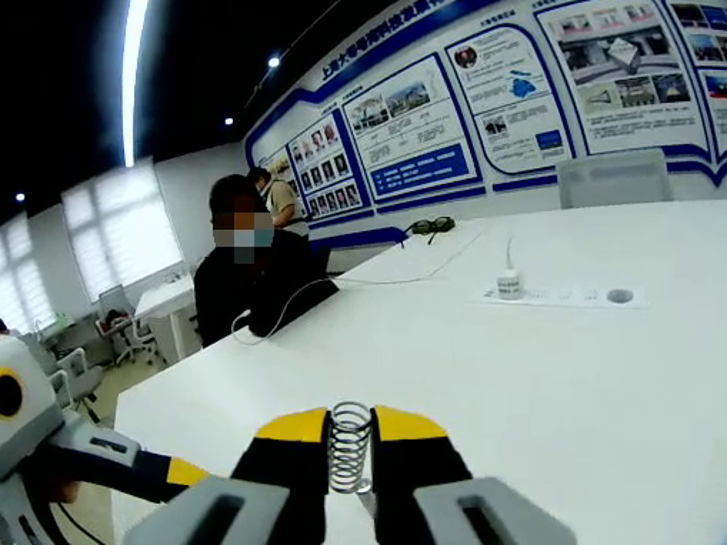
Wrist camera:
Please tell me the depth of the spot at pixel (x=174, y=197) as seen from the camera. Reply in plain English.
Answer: Close to 12.4 ft.
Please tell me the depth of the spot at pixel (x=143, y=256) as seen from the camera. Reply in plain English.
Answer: Close to 11.4 ft.
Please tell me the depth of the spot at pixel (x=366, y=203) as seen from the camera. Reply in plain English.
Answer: Close to 10.1 ft.
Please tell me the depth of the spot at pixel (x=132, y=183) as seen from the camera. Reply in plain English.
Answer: Close to 11.0 ft.
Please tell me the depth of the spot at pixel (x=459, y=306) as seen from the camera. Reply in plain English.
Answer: Close to 1.5 ft.
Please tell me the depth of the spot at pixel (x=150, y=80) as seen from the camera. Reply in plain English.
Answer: Close to 7.0 ft.
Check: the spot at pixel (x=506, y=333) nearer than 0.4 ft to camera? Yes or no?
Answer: no
